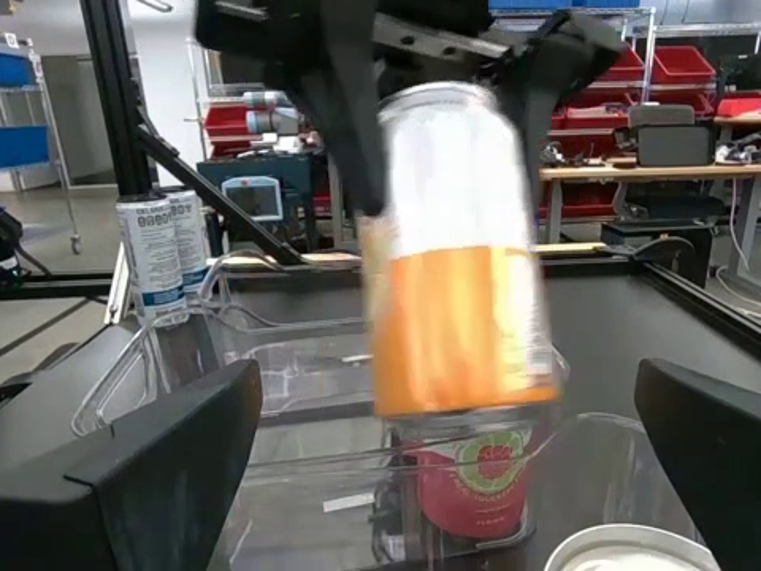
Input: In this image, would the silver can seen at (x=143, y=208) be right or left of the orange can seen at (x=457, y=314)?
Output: Left
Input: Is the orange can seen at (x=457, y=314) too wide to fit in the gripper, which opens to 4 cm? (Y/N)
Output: Y
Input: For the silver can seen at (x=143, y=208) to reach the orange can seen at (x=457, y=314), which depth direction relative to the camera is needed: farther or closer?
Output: Closer
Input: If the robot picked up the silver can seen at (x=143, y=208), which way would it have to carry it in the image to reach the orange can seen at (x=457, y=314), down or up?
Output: Down
